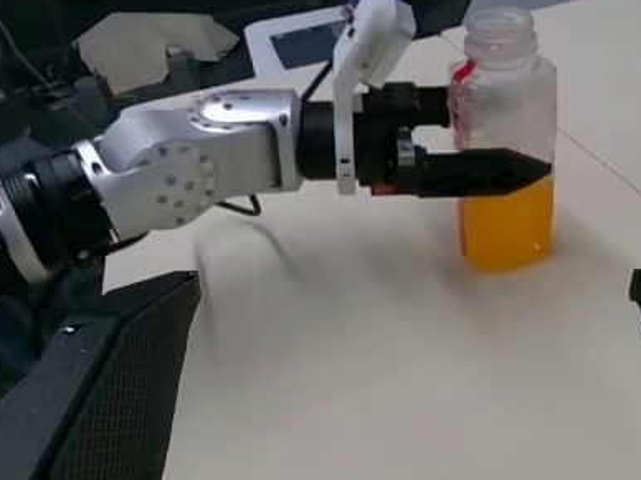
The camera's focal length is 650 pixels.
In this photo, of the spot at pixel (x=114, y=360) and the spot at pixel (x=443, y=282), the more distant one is the spot at pixel (x=443, y=282).
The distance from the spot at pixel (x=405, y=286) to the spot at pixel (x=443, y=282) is 1 in.
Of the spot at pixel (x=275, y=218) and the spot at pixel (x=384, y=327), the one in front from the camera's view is the spot at pixel (x=384, y=327).
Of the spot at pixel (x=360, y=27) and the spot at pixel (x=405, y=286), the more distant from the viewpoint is the spot at pixel (x=405, y=286).
